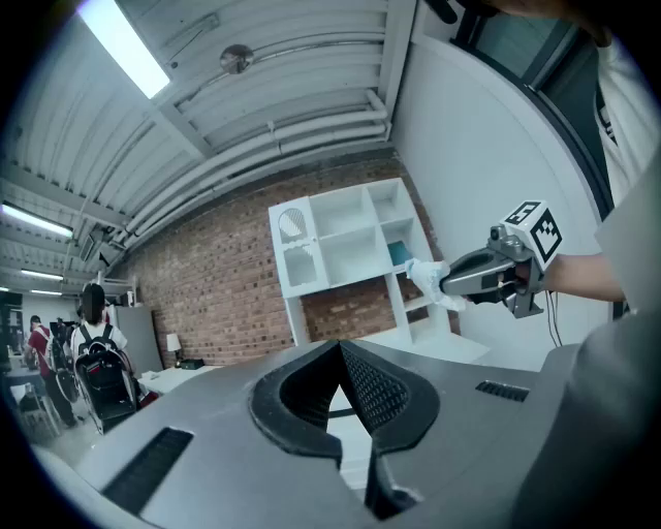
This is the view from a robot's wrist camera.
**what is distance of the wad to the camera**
21.3 centimeters

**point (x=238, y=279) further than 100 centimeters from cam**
yes

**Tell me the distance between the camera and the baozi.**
can't see any baozi

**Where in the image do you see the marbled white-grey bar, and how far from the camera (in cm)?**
not visible

